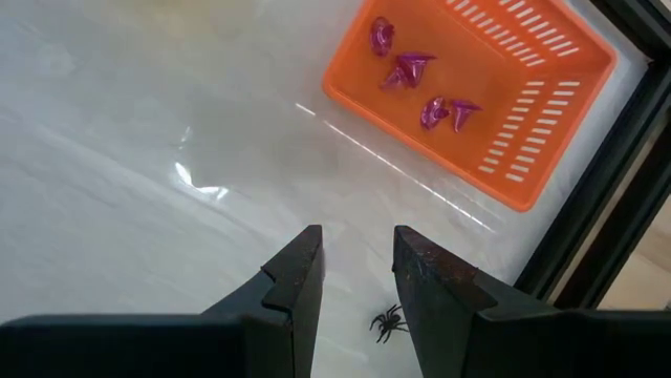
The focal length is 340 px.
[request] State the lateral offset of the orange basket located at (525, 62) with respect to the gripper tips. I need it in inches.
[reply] Probably 5.0in right.
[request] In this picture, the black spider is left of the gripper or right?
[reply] My answer: right.
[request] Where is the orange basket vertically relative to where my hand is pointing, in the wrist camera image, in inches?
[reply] Target offset 2.1in up.
